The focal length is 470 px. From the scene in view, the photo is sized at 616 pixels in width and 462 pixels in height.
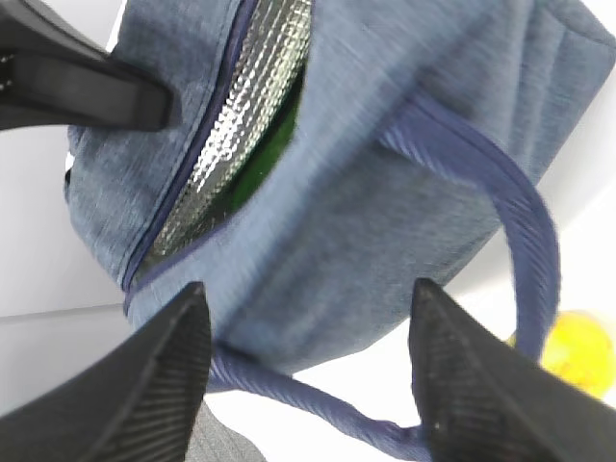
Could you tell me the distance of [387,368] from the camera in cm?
32.2

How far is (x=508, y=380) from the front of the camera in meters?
0.076

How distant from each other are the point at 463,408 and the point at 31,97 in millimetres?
185

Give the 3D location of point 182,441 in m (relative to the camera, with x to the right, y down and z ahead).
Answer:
(-0.026, 0.047, 0.097)

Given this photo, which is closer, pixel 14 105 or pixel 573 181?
pixel 14 105

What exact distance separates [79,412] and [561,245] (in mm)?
257

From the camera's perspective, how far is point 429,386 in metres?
0.101

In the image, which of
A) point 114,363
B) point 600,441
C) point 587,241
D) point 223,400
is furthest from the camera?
point 223,400

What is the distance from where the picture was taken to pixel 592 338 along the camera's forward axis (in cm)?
22.3

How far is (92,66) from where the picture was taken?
18.5 centimetres

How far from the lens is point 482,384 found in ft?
0.246

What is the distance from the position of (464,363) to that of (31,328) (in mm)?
1057

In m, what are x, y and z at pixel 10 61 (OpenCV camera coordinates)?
(-0.112, -0.057, 0.178)

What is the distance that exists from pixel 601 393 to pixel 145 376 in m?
0.225

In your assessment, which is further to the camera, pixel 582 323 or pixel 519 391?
pixel 582 323

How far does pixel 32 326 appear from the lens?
94.4cm

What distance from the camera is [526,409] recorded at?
0.067 meters
